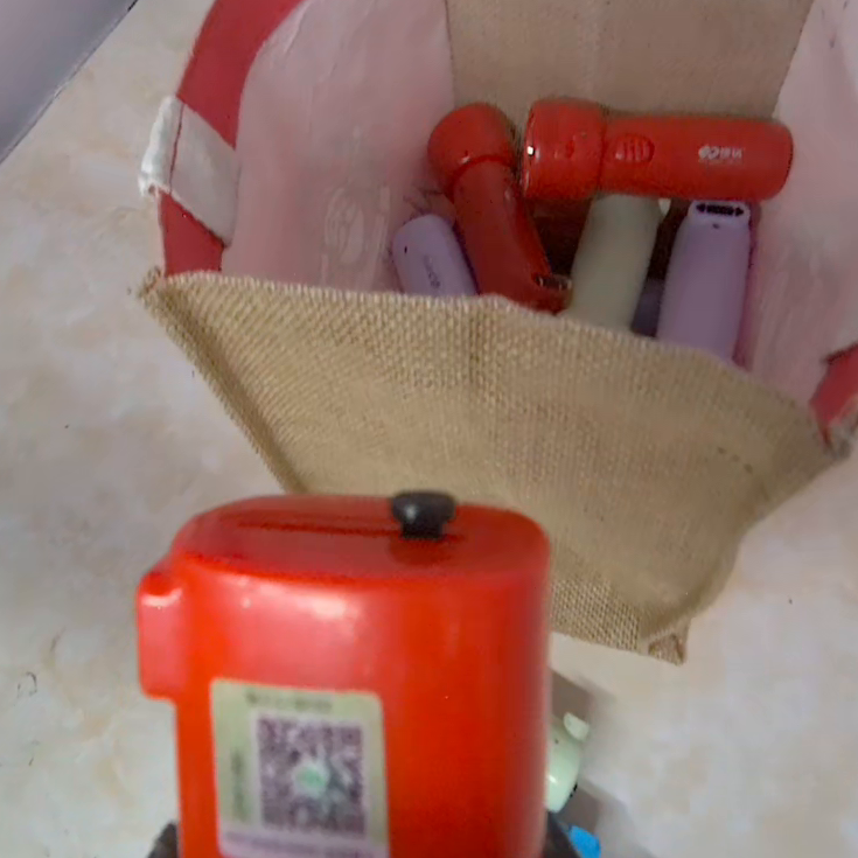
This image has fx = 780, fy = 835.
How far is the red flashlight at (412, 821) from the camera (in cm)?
7.3
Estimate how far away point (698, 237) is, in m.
0.39
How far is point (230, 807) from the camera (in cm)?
7.3
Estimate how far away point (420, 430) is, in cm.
25.4
